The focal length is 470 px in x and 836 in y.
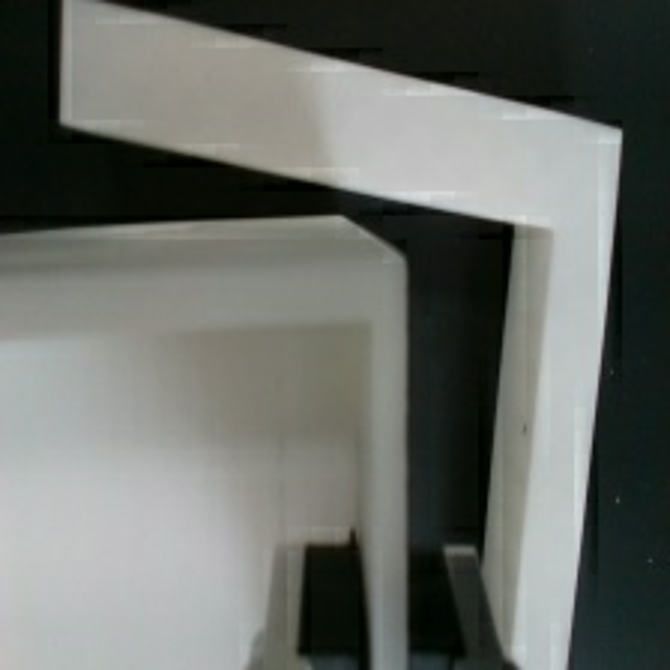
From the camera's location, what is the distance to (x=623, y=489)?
19.1 centimetres

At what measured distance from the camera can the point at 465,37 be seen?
0.172 metres

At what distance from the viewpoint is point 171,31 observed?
0.141 metres

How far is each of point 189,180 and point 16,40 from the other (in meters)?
0.063

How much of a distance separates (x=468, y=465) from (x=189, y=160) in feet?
0.405

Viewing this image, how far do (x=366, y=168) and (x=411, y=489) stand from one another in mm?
77

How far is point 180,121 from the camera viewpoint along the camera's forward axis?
145 mm

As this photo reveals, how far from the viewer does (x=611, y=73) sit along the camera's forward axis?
0.579 feet

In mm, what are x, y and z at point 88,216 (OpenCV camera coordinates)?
(-89, -22, 168)

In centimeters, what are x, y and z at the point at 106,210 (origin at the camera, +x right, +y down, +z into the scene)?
(-8.3, -2.4, 16.8)

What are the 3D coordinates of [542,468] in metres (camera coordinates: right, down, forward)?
(0.067, 0.026, 0.156)

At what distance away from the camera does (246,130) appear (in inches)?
5.76

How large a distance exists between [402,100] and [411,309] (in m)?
0.049

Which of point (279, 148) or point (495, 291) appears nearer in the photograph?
point (279, 148)

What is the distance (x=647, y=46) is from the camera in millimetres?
177

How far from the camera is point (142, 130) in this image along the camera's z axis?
14.5 centimetres

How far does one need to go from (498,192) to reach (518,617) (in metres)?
0.080

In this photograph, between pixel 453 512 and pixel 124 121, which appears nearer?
pixel 124 121

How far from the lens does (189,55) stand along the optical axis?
14.3 centimetres

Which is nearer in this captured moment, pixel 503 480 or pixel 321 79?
pixel 321 79

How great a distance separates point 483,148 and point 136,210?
120 mm
